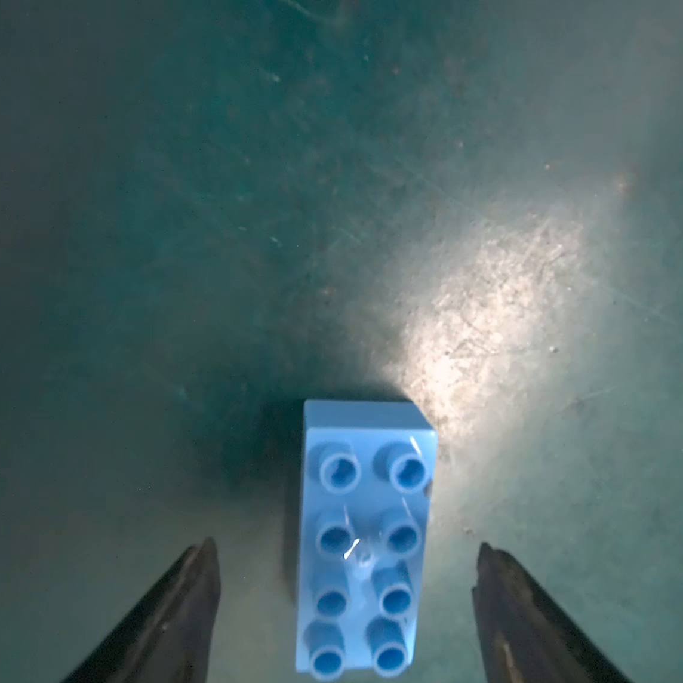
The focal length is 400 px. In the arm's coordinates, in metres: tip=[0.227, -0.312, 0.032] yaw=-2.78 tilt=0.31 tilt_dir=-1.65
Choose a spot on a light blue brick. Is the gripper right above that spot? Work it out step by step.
Light blue brick: pixel (364, 497)
Going straight down, the gripper lands at: (350, 575)
Offset right in the picture: about 0.003 m
Offset up in the picture: about 0.017 m
Picture right, in the arm's axes = (cos(yaw), sin(yaw)) = (cos(-2.78), sin(-2.78)) = (-0.935, -0.354)
Picture up, in the arm's axes = (-sin(yaw), cos(yaw)) = (0.354, -0.935)
Move = offset right * picture right + offset up * picture up = 0.003 * (-0.935, -0.354) + 0.017 * (0.354, -0.935) = (0.003, -0.017) m
Target = tip + move = (0.227, -0.312) + (0.003, -0.017) = (0.230, -0.329) m
Distance to move = sqrt(0.003^2 + (-0.017)^2) = 0.017 m
Lined up (within 0.02 m)? 0.017 < 0.02, so yes
